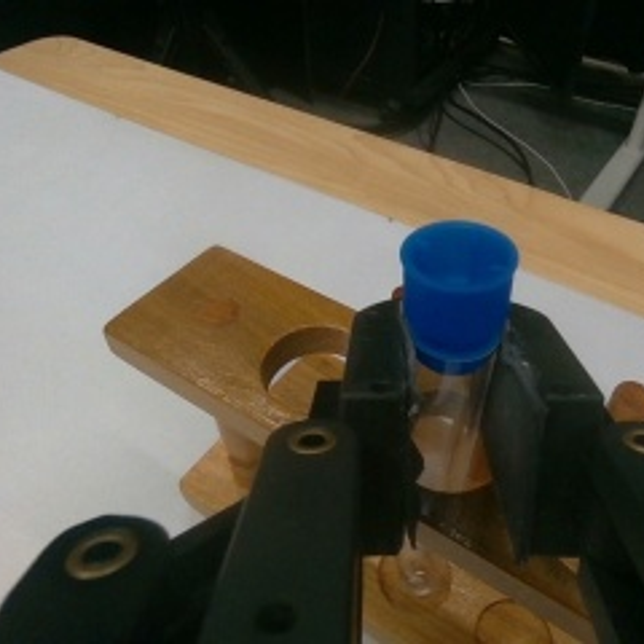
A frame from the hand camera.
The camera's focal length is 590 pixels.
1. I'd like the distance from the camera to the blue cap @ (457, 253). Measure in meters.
0.073m.
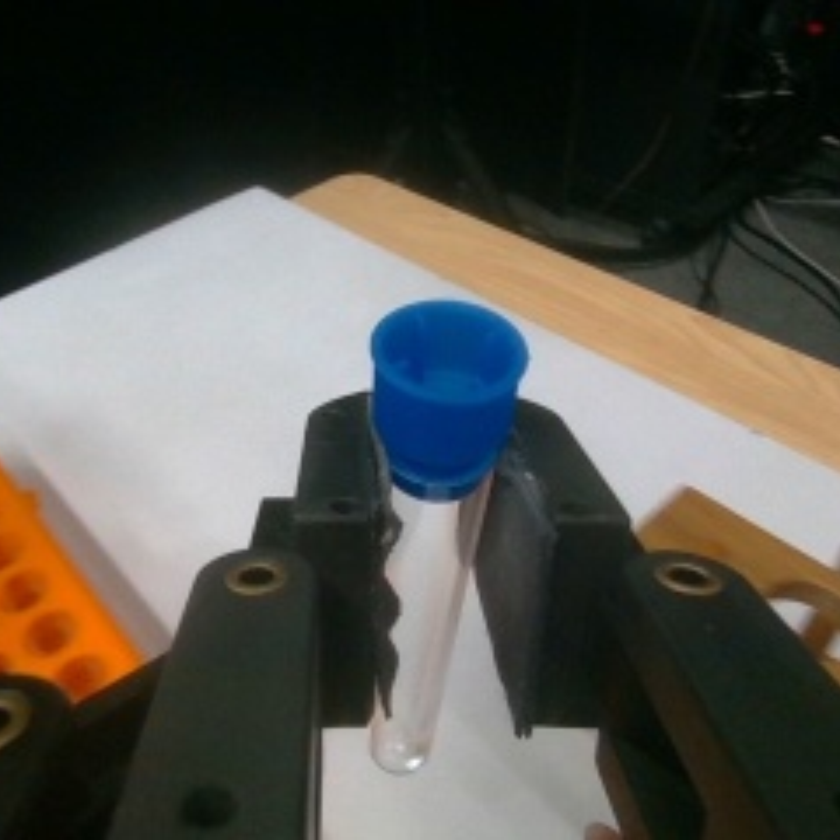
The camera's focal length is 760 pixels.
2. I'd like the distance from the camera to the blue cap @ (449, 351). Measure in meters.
0.077m.
